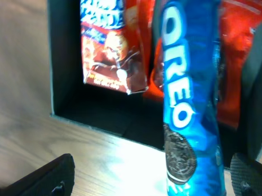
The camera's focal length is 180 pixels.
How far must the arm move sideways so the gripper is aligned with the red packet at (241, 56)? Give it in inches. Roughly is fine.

3 inches right

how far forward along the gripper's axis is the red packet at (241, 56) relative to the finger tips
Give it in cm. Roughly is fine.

10 centimetres

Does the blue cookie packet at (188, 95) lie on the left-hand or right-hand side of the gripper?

right

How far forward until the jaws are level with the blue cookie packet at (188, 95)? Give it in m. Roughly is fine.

0.03 metres

